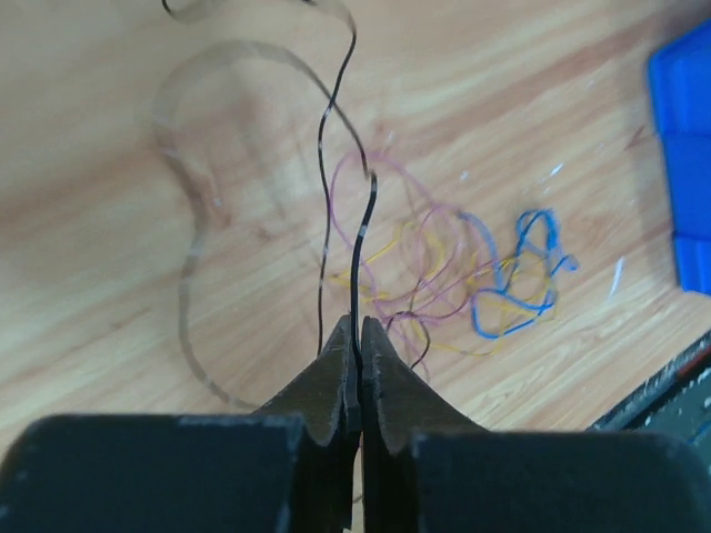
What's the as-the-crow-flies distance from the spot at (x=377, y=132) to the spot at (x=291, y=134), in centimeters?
roughly 4.4 centimeters
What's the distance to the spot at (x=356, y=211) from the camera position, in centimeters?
roughly 24.7 centimeters
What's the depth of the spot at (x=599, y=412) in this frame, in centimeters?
roughly 37.5 centimeters
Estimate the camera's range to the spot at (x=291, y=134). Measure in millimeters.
roughly 224 millimeters
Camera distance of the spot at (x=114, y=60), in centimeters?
roughly 18.9 centimeters
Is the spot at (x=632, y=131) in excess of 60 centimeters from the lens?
no
